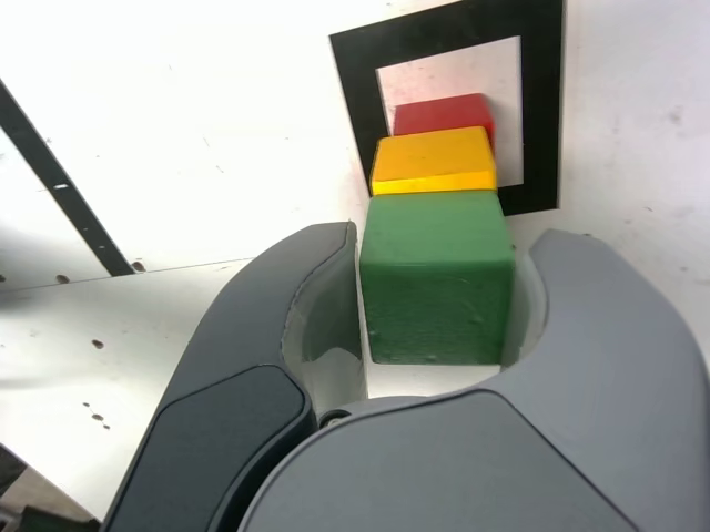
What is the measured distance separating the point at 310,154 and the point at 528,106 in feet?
0.353

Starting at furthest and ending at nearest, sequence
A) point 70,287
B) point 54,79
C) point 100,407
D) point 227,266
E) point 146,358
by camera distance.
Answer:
point 100,407
point 146,358
point 70,287
point 227,266
point 54,79

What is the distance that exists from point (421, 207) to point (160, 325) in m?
0.259

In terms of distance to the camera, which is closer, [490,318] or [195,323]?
[490,318]

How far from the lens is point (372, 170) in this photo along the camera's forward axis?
227mm

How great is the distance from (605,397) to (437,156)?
10.6 cm

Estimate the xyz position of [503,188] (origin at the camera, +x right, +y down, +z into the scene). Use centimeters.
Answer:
(7.9, -4.0, 22.4)

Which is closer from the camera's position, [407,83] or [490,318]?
[490,318]

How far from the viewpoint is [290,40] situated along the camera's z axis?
193mm

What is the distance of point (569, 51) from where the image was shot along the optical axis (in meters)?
0.183

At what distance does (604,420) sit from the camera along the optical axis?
57mm

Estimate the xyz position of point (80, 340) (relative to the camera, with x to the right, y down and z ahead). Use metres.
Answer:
(-0.218, 0.060, 0.346)

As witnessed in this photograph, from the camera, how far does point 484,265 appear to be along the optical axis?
105mm

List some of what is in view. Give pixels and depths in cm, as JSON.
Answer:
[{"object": "thin black strip", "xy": [56, 184], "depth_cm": 25.5}, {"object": "yellow cube", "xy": [434, 161], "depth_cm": 14.7}, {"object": "green cube", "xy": [436, 277], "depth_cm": 10.8}, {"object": "red cube", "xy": [444, 114], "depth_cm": 18.5}]

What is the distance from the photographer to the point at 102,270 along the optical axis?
0.966 feet

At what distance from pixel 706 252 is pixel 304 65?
23.2 centimetres

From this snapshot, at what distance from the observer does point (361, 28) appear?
0.612 feet

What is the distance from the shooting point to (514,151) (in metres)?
0.212
